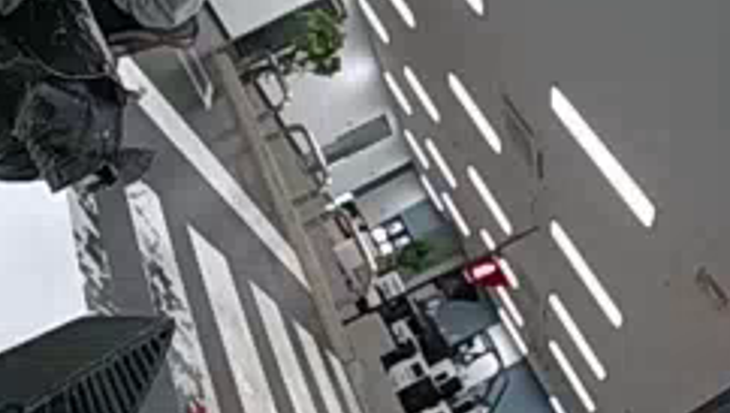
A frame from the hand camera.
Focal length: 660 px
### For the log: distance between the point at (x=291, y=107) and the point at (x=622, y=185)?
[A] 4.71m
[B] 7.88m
A

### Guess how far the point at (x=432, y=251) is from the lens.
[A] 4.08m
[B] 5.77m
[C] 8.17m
C

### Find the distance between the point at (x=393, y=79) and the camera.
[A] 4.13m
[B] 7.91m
B

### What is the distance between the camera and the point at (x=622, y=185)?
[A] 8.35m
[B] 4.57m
B

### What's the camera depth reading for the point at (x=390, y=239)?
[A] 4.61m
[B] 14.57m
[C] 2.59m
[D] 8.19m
D

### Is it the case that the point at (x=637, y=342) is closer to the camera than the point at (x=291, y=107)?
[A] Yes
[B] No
A

